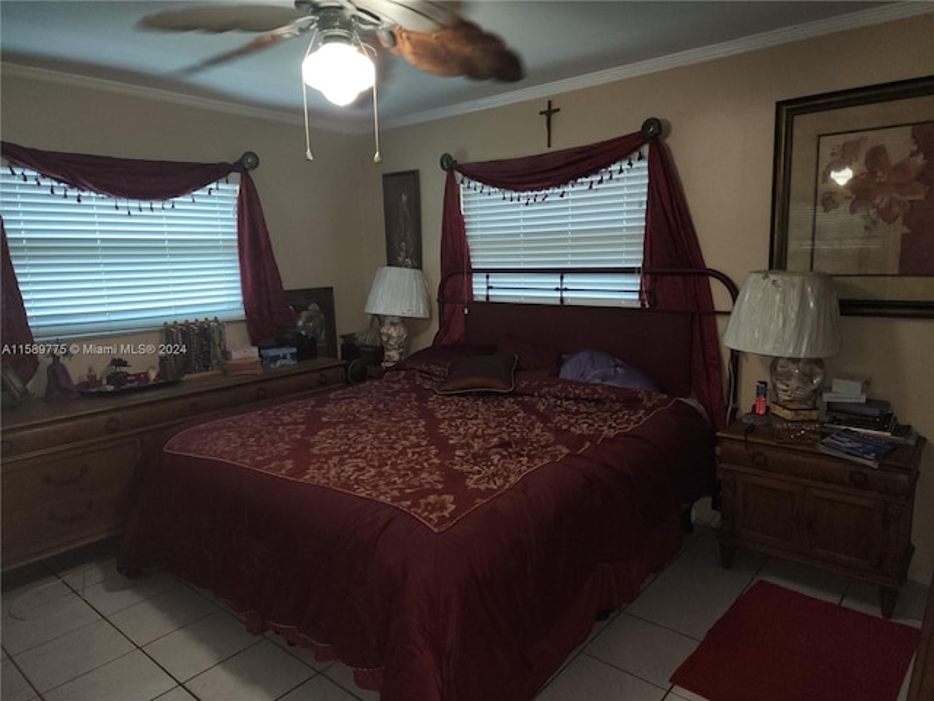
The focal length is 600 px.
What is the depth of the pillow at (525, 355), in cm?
361.5
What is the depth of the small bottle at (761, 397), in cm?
288.1
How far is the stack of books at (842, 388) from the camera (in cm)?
271.1
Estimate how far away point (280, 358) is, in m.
3.961
